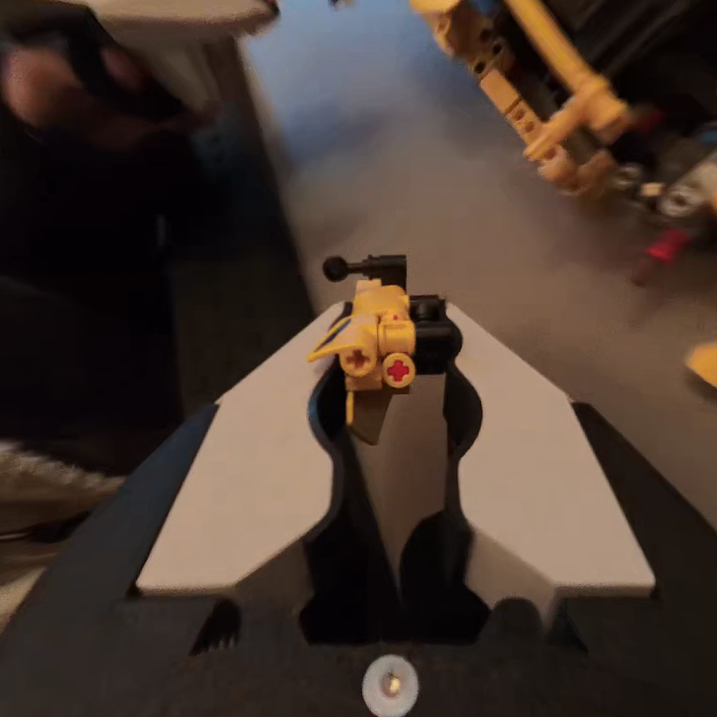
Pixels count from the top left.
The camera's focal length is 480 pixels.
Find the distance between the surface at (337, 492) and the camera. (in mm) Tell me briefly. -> The camera is separated from the surface at (337, 492) by 77 mm.
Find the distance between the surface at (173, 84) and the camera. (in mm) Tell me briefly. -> The camera is separated from the surface at (173, 84) by 212 mm.
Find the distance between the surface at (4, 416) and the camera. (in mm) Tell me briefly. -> The camera is separated from the surface at (4, 416) by 284 mm.
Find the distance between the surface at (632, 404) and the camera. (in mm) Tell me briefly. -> The camera is separated from the surface at (632, 404) by 131 mm.
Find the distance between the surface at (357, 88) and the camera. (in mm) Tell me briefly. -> The camera is separated from the surface at (357, 88) by 265 mm.
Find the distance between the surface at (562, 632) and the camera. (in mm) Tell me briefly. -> The camera is separated from the surface at (562, 632) by 61 mm.
